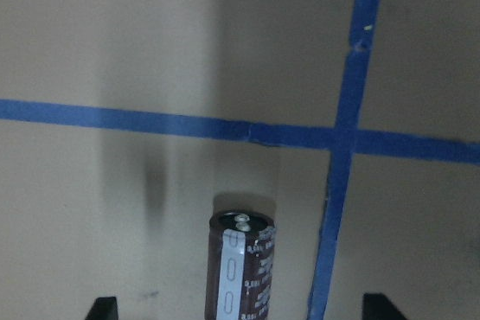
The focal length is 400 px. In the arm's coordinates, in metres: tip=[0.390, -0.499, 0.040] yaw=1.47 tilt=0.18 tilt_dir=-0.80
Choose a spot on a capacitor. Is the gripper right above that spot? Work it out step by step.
Capacitor: pixel (241, 273)
Spot straight below the gripper: (237, 290)
Gap right in the image ≈ 0.001 m
Gap up in the image ≈ 0.007 m
Image right, in the arm's axes = (cos(yaw), sin(yaw)) = (cos(1.47), sin(1.47)) = (0.101, 0.995)
Image up, in the arm's axes = (-sin(yaw), cos(yaw)) = (-0.995, 0.101)
Move = gap right · image right + gap up · image up = 0.001 · (0.101, 0.995) + 0.007 · (-0.995, 0.101) = (-0.007, 0.002) m
New position = tip + move = (0.390, -0.499) + (-0.007, 0.002) = (0.383, -0.497) m
Length of the move = √((-0.007)² + 0.002²) = 0.007 m
Lined up (within 0.02 m)? 0.007 < 0.02, so yes
